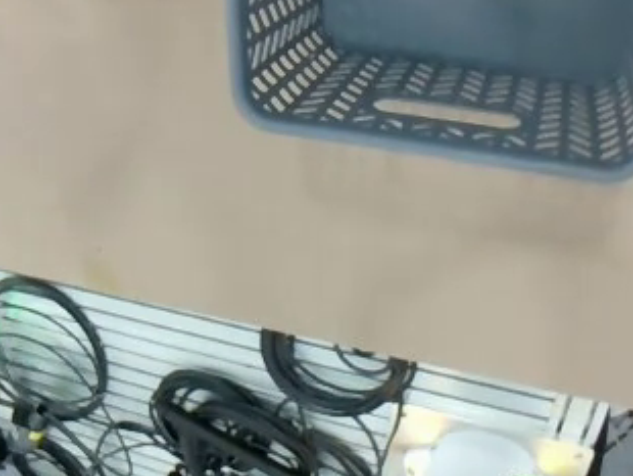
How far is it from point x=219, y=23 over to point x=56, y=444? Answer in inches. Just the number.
32.9
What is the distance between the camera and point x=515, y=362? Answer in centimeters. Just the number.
58.6
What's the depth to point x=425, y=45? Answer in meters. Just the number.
0.479
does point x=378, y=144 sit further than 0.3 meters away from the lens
Yes
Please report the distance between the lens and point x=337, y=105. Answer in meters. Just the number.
0.423
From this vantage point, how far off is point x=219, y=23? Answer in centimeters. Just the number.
52.2
